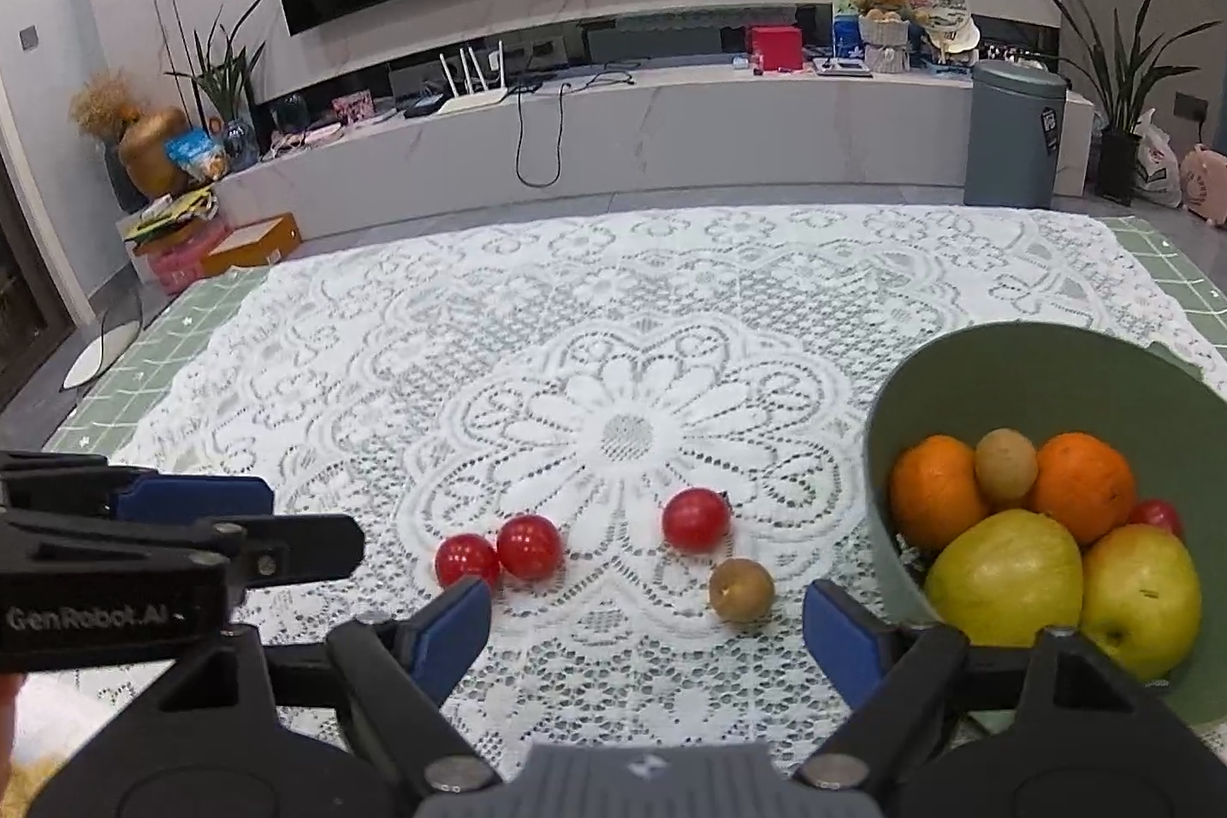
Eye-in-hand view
Quick check: width of the small brown fruit at (x=741, y=589) (cm)?
Answer: 2.7 centimetres.
Compute the depth of the small brown fruit at (x=741, y=589) in camera coordinates.
Options: 24.6 centimetres | 13.9 centimetres
Answer: 24.6 centimetres
